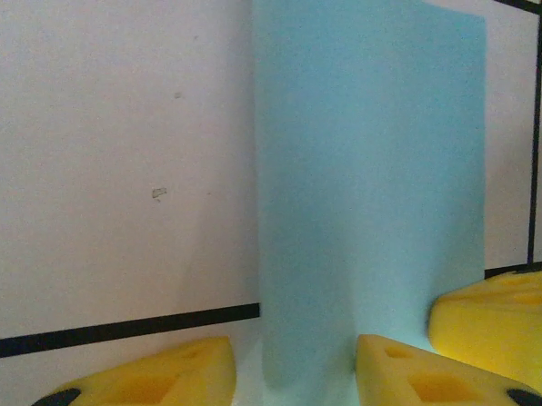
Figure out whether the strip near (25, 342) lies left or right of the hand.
left
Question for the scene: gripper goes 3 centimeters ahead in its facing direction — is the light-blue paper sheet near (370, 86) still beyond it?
yes
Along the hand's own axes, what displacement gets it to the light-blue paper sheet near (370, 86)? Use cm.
right: 2.4, then up: 6.1, then forward: 4.4
